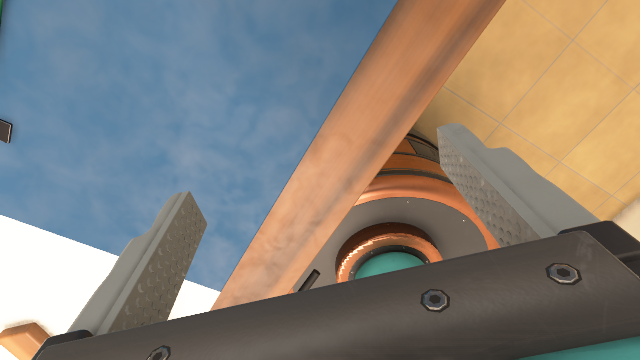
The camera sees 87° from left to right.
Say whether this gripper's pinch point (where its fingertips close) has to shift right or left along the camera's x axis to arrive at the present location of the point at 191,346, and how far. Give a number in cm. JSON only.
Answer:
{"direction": "left", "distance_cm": 2.1}

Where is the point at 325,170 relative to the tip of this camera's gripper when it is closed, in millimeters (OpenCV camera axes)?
(8, -9, 204)

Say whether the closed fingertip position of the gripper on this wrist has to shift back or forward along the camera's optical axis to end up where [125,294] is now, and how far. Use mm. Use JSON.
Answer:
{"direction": "back", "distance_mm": 52}

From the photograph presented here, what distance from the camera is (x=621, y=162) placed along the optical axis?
1240mm

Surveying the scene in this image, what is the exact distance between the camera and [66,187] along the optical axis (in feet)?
1.152

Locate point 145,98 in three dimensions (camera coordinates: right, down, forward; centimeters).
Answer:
(-15.8, -7.4, 30.8)

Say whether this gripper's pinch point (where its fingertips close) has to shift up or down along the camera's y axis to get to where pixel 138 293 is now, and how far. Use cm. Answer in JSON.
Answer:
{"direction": "down", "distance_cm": 3.6}

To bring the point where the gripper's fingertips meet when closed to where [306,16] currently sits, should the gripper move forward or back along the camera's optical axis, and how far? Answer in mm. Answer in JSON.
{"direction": "forward", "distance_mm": 126}

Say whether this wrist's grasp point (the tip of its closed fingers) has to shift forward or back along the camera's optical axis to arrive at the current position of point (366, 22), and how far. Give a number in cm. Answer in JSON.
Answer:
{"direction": "forward", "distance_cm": 13.0}

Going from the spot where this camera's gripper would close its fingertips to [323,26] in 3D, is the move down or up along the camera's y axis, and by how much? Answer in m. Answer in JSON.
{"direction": "up", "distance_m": 0.127}

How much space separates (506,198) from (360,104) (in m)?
0.243

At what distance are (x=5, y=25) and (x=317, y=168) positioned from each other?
0.946ft

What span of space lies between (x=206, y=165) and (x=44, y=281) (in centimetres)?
27.1

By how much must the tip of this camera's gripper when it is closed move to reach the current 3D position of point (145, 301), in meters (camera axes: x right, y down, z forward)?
(-0.053, 0.039, -0.046)

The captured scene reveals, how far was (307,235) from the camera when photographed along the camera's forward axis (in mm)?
399

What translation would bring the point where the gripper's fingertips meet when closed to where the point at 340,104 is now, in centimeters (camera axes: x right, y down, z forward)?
(2.2, -7.1, 17.0)

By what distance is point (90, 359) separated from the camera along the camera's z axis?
6.6 centimetres

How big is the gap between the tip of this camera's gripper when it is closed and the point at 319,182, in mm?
212

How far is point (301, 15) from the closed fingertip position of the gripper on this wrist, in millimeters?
184

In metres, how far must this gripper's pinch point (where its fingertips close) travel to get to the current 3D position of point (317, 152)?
0.196
